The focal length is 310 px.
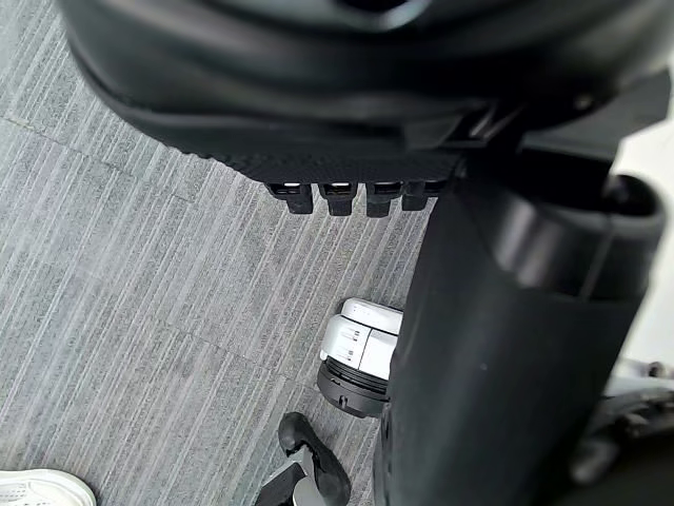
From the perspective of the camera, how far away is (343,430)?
62.4 centimetres

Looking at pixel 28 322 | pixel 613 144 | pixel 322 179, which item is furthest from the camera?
pixel 28 322

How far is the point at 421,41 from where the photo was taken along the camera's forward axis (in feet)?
0.21

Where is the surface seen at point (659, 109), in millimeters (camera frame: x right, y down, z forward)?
(60, -31, 60)

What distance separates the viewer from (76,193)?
0.60m

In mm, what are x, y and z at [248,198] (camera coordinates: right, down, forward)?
(-201, -140, 624)

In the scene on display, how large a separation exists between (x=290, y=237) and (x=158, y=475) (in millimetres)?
532

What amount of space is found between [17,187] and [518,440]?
2.882 feet

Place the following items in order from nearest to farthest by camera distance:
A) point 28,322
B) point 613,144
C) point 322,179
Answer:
1. point 613,144
2. point 322,179
3. point 28,322

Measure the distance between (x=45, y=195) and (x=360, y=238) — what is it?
0.61m

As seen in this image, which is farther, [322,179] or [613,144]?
[322,179]

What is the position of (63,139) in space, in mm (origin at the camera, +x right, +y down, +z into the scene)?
(-548, -249, 605)

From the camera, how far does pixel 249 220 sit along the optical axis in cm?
62.4

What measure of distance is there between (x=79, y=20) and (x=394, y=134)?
7.2 centimetres

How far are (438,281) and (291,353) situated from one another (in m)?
0.60

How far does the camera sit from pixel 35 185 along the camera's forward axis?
601 mm

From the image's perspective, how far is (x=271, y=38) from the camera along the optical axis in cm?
6.3

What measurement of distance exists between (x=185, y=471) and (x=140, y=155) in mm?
620

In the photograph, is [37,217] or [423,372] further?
[37,217]

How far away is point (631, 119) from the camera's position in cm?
6.0

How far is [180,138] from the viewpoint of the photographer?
0.08 metres

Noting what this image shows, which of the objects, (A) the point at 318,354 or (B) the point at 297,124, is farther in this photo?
(A) the point at 318,354

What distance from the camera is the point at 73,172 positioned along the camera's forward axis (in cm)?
60.5
